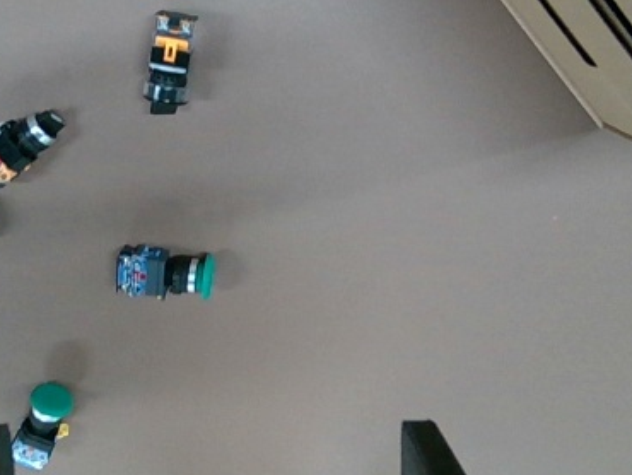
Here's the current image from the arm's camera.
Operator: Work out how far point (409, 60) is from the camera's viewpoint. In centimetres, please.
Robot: 51 cm
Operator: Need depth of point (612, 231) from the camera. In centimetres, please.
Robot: 58 cm
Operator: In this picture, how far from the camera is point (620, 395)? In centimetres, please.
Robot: 64 cm
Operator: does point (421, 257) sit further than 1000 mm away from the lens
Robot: No
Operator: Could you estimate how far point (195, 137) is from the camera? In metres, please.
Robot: 0.52 m
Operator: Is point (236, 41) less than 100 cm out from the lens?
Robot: Yes
